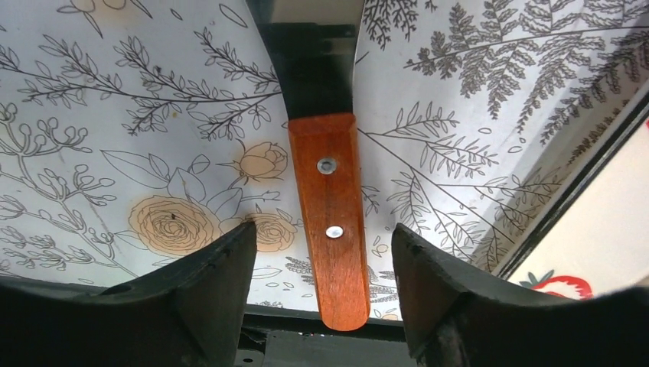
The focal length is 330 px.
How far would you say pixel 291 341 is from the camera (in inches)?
8.49

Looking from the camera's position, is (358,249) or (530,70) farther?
(358,249)

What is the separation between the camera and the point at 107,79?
0.11 meters

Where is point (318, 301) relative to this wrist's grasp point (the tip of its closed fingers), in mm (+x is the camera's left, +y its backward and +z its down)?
(1, -4, 35)

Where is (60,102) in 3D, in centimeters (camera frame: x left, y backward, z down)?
(9.0, -11.1, -2.9)

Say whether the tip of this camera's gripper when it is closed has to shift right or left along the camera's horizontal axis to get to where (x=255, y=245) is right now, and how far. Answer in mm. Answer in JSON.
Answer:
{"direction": "left", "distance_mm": 29}

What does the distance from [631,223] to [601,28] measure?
0.10 m

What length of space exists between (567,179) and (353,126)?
9.9 cm

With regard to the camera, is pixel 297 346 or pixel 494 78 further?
pixel 297 346

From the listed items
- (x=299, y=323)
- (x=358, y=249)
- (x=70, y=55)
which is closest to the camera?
(x=70, y=55)

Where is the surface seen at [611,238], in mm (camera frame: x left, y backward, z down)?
(-137, -156, 25)

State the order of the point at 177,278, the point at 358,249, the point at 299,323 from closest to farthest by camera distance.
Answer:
the point at 177,278
the point at 358,249
the point at 299,323

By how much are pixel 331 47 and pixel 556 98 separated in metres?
0.08

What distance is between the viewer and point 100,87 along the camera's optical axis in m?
0.11

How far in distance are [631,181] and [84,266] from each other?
0.25m

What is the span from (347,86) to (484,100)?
49mm

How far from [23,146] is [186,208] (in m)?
0.06

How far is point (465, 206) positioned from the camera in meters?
0.14

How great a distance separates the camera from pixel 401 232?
0.427 ft

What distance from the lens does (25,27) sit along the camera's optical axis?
0.10m

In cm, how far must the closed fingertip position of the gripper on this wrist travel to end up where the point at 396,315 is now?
9.1

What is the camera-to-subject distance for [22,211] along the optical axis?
141mm

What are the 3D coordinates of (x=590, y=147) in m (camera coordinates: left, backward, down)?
(-0.103, -0.127, -0.016)

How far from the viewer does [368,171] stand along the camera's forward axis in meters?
0.13

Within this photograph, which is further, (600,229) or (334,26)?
(600,229)

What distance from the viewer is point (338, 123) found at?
0.11 meters

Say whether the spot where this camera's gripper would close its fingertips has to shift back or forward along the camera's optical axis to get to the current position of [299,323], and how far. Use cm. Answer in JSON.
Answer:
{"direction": "forward", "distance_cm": 5.6}
